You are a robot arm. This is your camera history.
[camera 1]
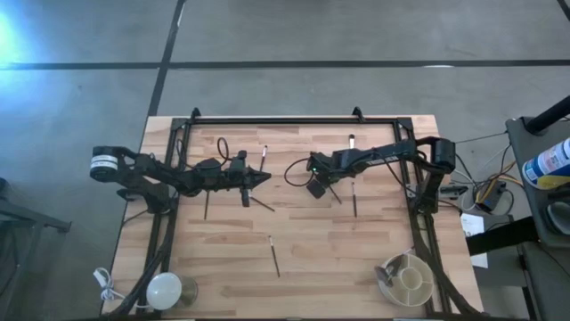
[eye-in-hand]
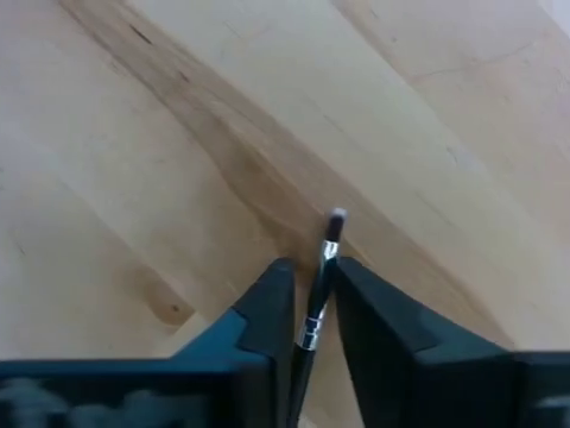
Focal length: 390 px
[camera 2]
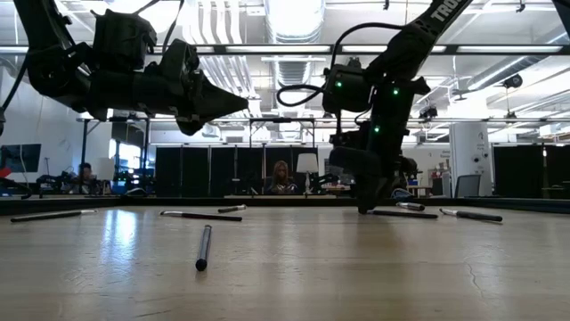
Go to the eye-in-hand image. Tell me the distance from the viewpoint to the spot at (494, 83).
108 millimeters
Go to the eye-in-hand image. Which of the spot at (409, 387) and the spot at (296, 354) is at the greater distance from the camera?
the spot at (296, 354)
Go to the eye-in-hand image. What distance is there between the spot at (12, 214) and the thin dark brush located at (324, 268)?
85 millimeters
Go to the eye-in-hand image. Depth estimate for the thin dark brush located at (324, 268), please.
107 millimeters
